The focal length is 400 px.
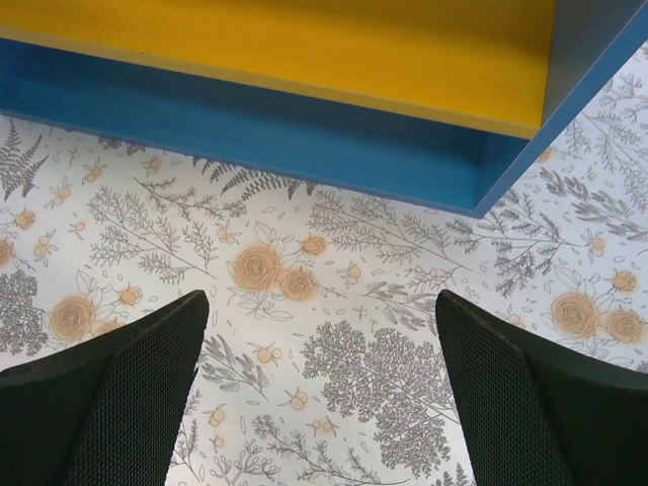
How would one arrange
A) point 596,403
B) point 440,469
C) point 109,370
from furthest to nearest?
point 440,469
point 109,370
point 596,403

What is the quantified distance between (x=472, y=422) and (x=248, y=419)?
0.837 feet

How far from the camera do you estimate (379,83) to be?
244mm

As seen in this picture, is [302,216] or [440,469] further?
[302,216]

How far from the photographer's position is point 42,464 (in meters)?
0.065

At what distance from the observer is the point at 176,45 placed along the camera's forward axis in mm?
260

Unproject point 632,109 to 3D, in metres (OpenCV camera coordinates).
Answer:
(0.307, -0.137, 0.392)

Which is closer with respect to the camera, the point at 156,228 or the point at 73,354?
the point at 73,354

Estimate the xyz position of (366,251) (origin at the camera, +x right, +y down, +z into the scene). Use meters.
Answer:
(0.038, 0.004, 0.362)

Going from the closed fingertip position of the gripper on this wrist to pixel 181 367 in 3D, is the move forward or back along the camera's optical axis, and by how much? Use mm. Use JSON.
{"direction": "back", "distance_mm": 28}

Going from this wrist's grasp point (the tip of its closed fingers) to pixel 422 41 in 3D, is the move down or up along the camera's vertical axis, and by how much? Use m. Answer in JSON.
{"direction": "up", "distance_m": 0.151}

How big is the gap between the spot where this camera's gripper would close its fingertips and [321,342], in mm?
201

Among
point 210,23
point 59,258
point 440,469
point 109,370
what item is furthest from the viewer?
point 59,258

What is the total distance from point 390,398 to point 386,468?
0.052 meters

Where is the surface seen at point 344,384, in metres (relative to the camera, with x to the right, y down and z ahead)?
(0.017, 0.114, 0.330)

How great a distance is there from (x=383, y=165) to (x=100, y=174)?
0.281 m

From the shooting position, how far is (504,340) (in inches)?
3.68

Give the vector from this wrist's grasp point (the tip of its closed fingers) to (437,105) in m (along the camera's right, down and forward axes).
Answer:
(0.070, -0.104, 0.089)

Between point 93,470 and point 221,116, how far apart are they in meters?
0.371

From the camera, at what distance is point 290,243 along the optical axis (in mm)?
368

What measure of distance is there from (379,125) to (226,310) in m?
0.227

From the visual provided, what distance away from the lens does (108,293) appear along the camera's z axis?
0.361m

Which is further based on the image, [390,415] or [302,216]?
[302,216]

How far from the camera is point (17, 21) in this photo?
27.1 centimetres

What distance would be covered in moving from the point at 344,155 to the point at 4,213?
1.117ft

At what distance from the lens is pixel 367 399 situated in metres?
0.326

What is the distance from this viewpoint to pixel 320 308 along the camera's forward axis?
1.145 ft
